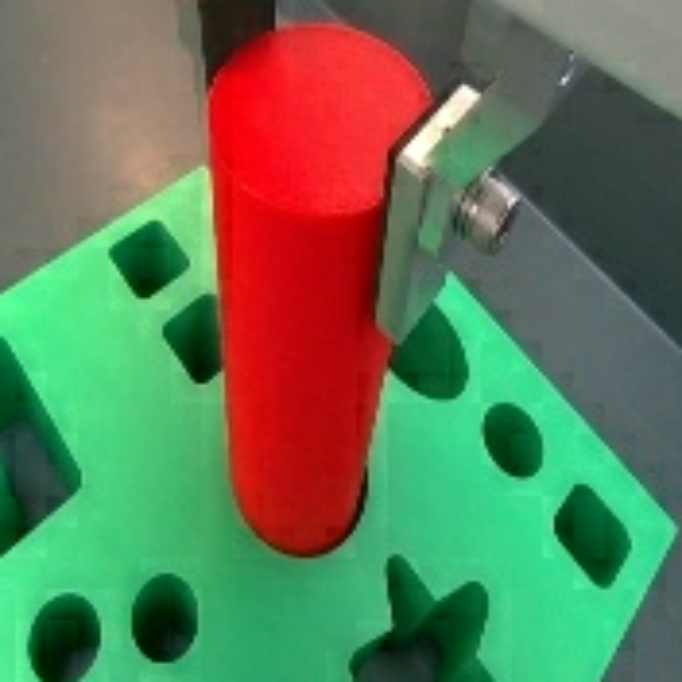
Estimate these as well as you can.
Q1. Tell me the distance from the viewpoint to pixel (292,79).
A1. 13.7 cm.

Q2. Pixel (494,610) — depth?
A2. 22.4 cm.

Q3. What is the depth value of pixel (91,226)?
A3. 32.1 cm.

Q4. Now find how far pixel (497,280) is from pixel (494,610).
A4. 18.2 cm.

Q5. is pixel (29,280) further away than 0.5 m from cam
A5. No.

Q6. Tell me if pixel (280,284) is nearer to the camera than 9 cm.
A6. No.

